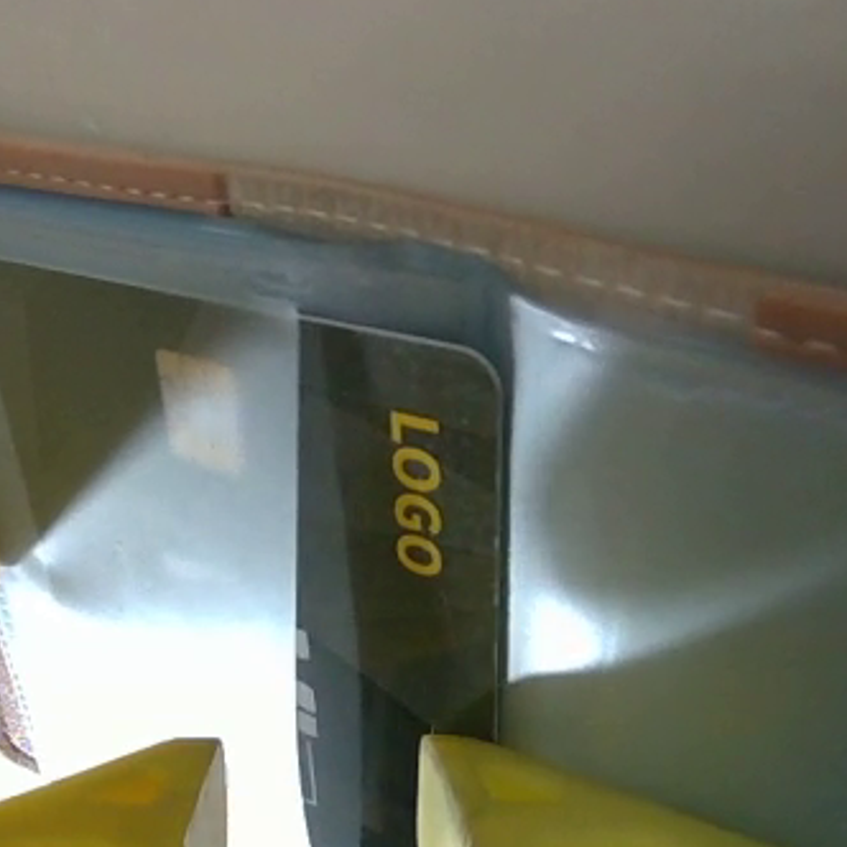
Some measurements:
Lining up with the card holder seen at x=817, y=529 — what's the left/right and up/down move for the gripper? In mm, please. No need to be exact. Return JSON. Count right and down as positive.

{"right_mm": 31, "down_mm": -38}

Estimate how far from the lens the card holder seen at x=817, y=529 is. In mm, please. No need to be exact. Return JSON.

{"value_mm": 64}

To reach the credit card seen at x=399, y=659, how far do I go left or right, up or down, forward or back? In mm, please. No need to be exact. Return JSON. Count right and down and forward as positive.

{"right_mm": 7, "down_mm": -12, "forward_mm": 3}

